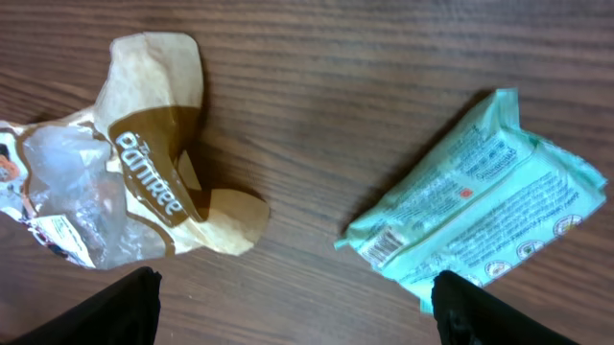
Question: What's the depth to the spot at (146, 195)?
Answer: 17.6 cm from the camera.

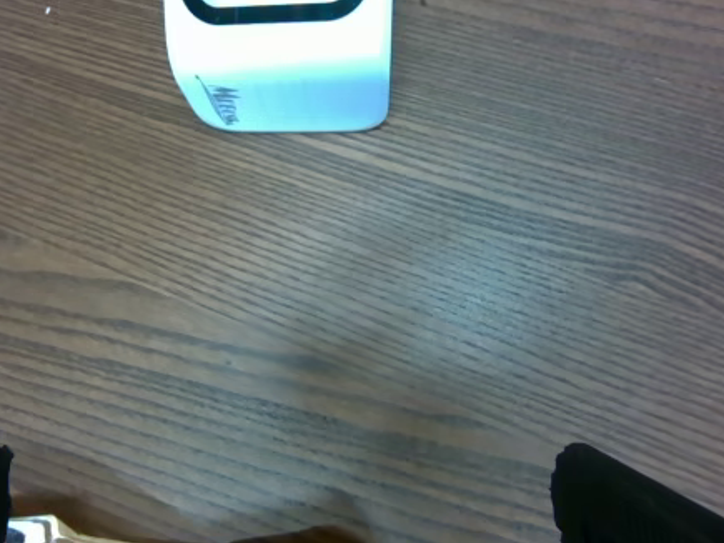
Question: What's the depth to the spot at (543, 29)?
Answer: 26.1 cm from the camera.

